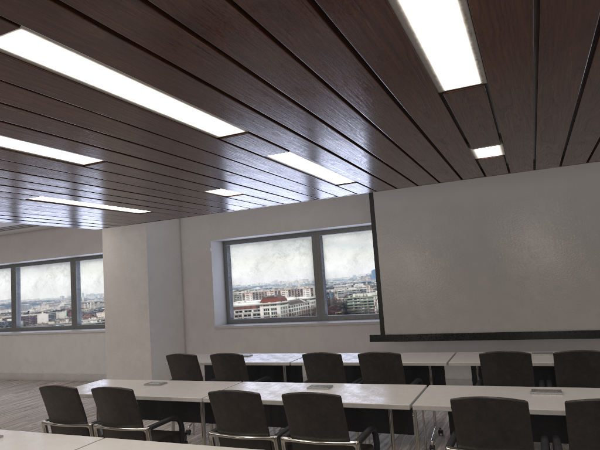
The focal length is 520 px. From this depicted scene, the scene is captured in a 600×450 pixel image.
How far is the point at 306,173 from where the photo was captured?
172 inches

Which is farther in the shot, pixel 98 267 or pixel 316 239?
pixel 98 267

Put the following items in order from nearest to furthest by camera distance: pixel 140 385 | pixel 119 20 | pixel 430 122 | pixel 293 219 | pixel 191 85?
1. pixel 119 20
2. pixel 191 85
3. pixel 430 122
4. pixel 140 385
5. pixel 293 219

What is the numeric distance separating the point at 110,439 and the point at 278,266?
5.81 metres

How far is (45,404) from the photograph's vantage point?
395cm

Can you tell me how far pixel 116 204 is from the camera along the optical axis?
204 inches

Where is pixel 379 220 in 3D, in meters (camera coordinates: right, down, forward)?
(1.06, -0.07, 6.88)

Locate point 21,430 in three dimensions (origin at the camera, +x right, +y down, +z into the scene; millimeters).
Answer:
(-3388, 2500, 6333)

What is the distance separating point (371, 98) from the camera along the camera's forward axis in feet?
8.54

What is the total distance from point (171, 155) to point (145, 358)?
5.41 m

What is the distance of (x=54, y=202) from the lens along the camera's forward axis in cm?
492

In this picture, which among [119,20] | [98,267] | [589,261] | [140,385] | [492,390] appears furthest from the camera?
[98,267]

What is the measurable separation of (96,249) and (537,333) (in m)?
7.57

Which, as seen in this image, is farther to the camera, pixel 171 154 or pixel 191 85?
pixel 171 154

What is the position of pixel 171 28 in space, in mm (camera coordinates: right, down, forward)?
(-434, -667, 1762)

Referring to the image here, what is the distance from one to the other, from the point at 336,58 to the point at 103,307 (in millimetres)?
9224

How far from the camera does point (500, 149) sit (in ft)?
13.1

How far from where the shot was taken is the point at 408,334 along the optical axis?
260 inches

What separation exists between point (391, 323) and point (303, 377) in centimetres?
188

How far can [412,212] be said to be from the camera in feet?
22.0

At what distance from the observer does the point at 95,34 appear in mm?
1765

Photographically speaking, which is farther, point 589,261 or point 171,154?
point 589,261

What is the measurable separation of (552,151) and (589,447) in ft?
7.91
